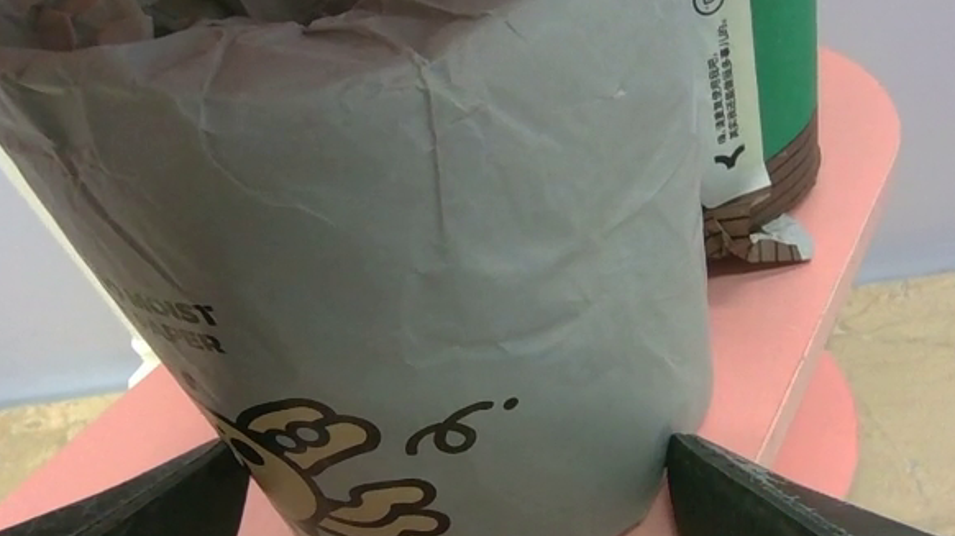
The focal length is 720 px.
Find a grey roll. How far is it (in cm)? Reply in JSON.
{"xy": [383, 243], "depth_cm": 8.4}
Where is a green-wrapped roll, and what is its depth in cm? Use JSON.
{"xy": [762, 13], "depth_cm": 17.1}
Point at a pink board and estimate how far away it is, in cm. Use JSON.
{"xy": [827, 194], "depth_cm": 21.6}
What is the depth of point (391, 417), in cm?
10.3
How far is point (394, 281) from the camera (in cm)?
8.8
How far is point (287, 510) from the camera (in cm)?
12.5
